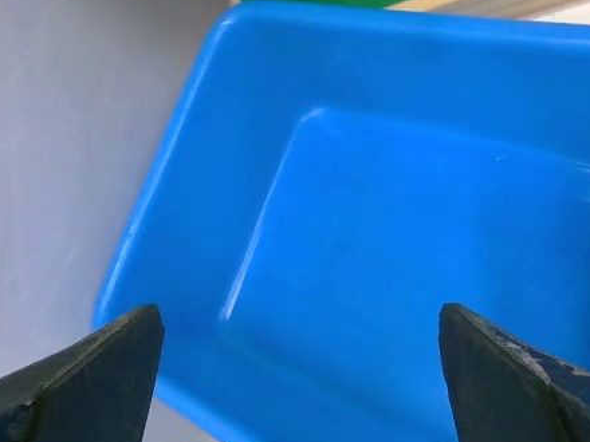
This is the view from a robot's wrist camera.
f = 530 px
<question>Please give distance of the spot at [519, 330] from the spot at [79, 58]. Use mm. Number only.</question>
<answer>413</answer>
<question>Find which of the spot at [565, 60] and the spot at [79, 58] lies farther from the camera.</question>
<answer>spot at [79, 58]</answer>
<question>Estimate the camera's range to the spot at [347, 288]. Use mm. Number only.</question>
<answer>444</answer>
